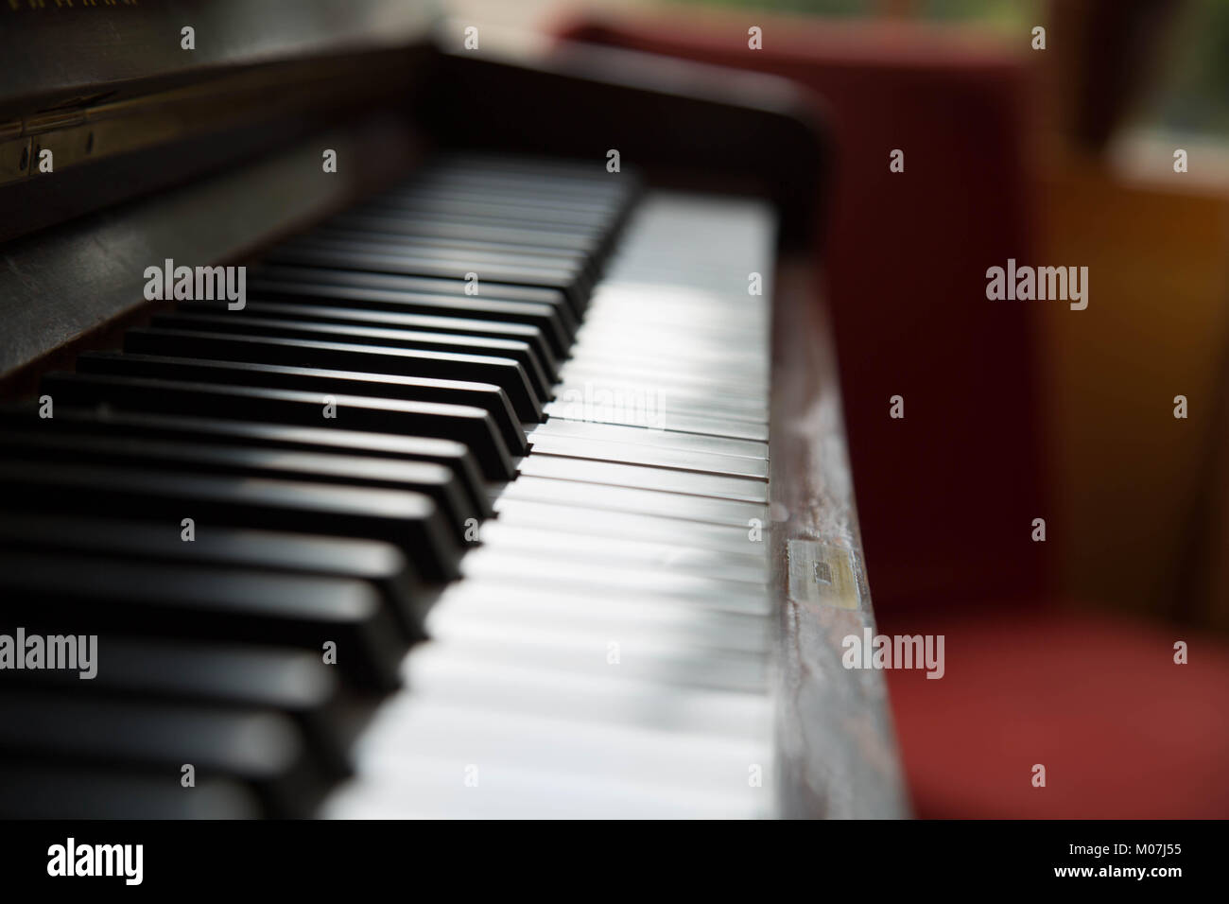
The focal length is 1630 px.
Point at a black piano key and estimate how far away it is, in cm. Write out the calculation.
Location: (289, 411)
Edge pixels: (42, 381), (503, 441)
Size in pixels = sqrt((503 - 42)^2 + (441 - 381)^2) = 465 px
True size: about 9.0 cm
Distance from the camera = focal length * true size / size in pixels = 1630 * 9.0 / 465 = 31.5 cm
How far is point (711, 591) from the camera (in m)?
0.285
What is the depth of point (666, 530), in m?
0.305
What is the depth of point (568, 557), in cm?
29.1
